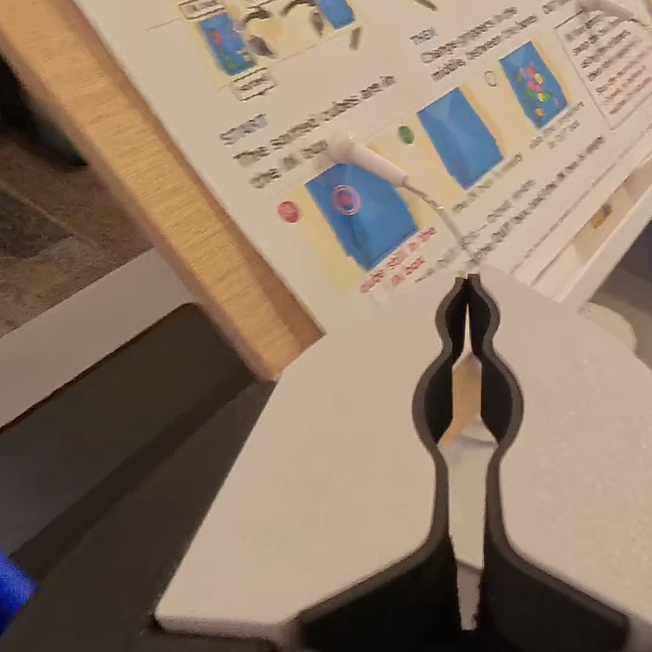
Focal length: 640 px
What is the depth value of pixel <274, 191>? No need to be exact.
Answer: 8 inches.
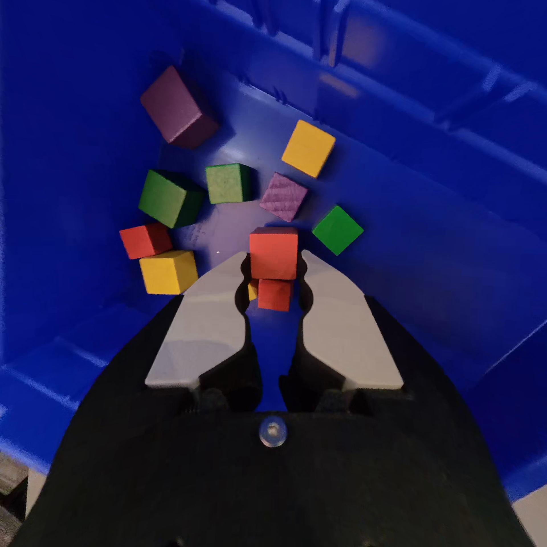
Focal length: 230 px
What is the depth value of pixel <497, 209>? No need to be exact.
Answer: 5 inches.
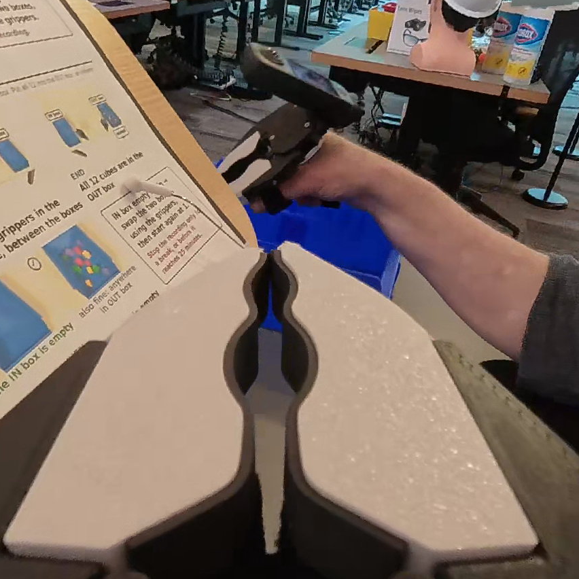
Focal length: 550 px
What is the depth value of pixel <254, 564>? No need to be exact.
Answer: 14 inches.
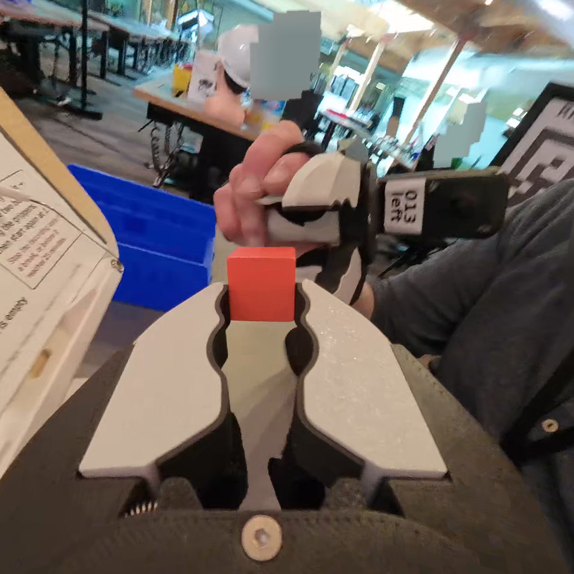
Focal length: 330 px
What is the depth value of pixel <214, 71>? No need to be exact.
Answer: 70 inches.
